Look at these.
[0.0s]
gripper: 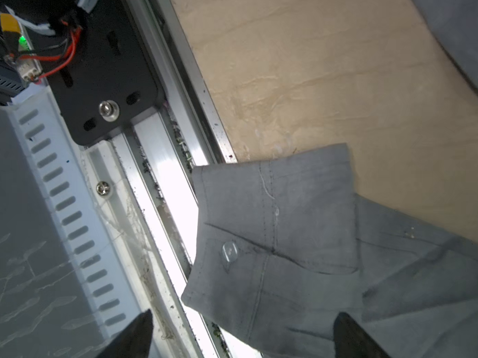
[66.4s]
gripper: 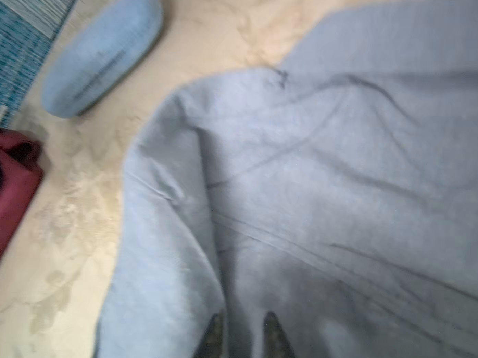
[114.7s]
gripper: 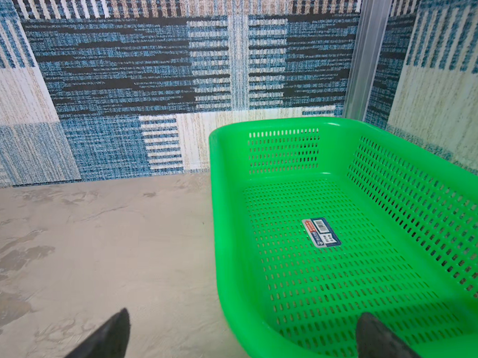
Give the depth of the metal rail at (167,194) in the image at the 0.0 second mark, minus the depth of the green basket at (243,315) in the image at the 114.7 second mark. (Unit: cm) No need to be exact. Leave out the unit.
4

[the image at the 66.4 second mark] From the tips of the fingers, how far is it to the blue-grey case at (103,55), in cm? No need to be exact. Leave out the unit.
24

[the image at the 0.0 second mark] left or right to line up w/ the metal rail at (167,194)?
left

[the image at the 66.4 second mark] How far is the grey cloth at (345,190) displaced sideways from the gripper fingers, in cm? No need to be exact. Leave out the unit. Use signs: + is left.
-5

